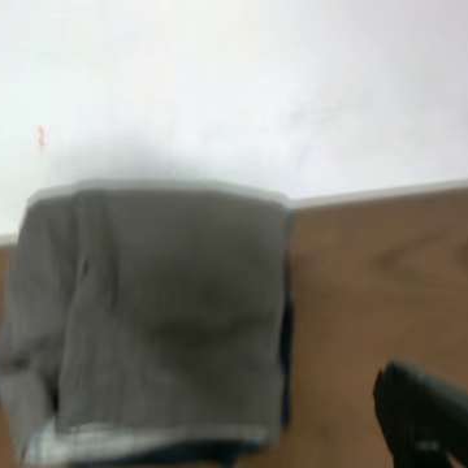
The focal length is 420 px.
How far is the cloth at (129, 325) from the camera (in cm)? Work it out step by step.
True size ≈ 24.9 cm
Endpoints: (2, 323), (279, 328)
Size in pixels = √((279 − 2)² + (328 − 323)²) = 277 px
Depth = focal length × true size / size in pixels = 420 × 24.9 / 277 = 37.8 cm
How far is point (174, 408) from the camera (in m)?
0.34
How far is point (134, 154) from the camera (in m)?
0.49
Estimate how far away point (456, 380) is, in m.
0.41
